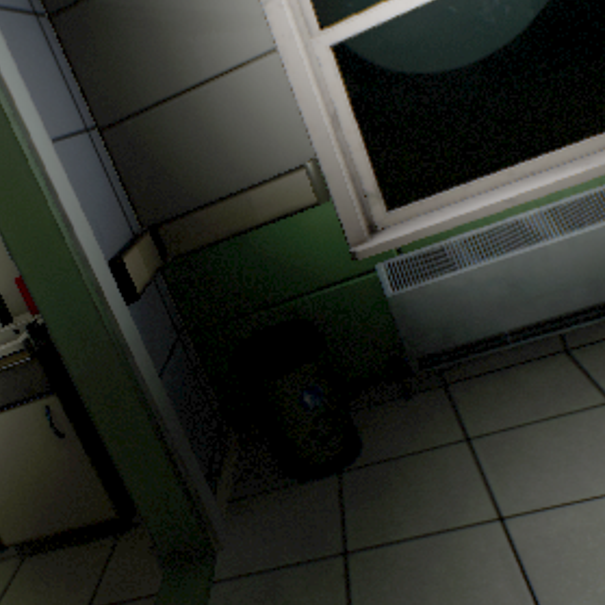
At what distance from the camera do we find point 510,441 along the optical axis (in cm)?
271

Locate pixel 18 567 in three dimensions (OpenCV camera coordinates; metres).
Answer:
(-1.29, 1.20, 2.93)

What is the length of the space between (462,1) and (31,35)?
167 centimetres

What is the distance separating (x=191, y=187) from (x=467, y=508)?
166cm

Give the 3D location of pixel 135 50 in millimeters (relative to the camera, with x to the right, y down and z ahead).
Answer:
(-704, -1039, 2814)

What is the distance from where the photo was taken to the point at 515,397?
9.79ft

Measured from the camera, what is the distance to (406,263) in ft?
10.0

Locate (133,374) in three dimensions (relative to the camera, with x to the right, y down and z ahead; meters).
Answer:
(-0.60, 0.25, 2.36)

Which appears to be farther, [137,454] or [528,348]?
[528,348]

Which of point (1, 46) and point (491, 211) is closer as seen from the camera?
point (1, 46)

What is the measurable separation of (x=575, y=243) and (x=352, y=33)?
120cm

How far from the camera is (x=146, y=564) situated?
8.71 feet

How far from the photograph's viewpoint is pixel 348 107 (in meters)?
3.00

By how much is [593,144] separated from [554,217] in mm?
347

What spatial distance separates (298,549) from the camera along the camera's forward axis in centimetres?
248

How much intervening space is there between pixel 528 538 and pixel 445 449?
0.60 metres

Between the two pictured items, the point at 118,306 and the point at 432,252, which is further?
the point at 432,252

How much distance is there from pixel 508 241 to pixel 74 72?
191 cm

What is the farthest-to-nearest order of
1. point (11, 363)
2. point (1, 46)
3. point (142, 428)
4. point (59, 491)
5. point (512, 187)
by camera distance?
point (512, 187) → point (59, 491) → point (11, 363) → point (142, 428) → point (1, 46)

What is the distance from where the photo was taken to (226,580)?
7.97 feet

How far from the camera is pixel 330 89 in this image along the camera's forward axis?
2.98 m

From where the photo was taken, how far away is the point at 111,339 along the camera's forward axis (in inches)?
89.5

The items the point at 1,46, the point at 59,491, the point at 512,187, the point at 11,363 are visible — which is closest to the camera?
the point at 1,46
